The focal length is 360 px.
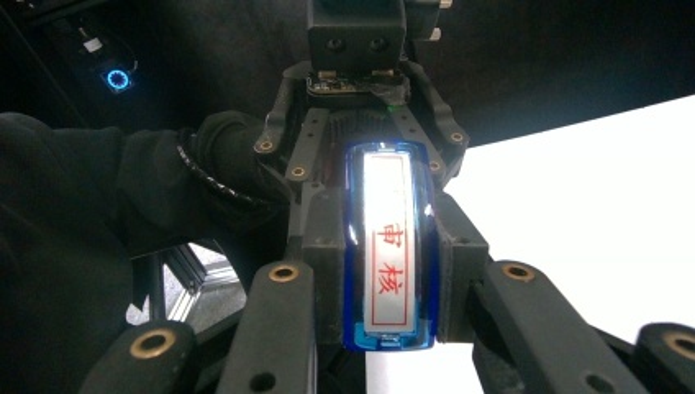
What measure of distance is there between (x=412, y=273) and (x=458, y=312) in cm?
1.3

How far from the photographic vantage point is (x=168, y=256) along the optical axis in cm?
143.2

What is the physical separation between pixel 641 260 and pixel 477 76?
37.70 inches

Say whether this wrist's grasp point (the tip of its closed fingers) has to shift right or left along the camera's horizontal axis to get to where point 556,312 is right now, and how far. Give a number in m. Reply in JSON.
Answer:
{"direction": "right", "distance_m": 0.026}

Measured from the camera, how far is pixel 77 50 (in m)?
1.075

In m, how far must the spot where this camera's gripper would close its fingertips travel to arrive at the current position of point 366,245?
0.031

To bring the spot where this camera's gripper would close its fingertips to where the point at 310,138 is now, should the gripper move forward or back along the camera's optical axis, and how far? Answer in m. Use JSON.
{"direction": "forward", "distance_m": 0.046}

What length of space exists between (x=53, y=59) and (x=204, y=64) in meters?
0.424

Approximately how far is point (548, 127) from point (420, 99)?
3.994 ft

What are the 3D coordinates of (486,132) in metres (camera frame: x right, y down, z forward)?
(0.481, -0.221, 1.227)

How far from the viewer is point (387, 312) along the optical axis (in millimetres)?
81

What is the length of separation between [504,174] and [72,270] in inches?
17.58

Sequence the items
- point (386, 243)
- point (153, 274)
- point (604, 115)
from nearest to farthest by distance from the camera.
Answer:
point (386, 243) < point (604, 115) < point (153, 274)

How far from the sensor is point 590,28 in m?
1.010

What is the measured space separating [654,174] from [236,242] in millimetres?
445

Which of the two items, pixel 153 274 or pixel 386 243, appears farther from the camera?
pixel 153 274

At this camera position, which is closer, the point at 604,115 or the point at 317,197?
the point at 317,197

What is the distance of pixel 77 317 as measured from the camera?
296mm

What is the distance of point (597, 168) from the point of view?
1.254 ft

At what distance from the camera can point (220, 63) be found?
1164 mm

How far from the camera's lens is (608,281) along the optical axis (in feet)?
0.898

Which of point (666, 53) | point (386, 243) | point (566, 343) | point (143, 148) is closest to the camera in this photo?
point (566, 343)

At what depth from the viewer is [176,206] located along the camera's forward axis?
34.8cm

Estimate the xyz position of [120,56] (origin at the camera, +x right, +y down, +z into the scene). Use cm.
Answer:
(-70.5, -43.5, 110.2)

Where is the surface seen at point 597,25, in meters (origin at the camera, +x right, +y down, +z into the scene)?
(0.712, -0.485, 1.003)

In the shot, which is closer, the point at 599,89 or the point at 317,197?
the point at 317,197

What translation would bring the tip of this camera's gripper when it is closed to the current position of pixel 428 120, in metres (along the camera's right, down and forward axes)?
(0.030, -0.043, 0.058)
